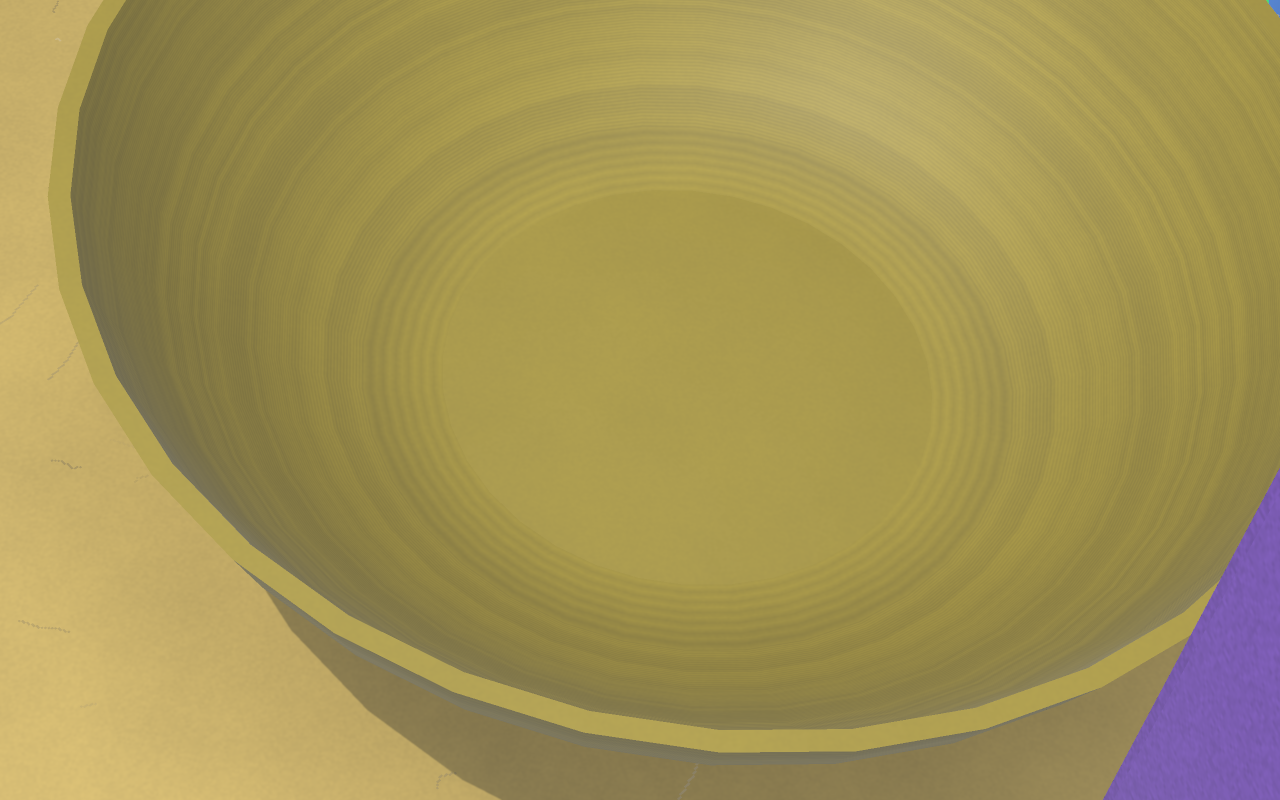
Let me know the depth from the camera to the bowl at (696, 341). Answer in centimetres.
approx. 38.5cm
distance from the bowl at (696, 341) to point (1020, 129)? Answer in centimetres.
approx. 6.6cm
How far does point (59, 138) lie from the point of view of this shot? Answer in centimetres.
approx. 33.2cm
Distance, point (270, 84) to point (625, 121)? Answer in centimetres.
approx. 6.4cm
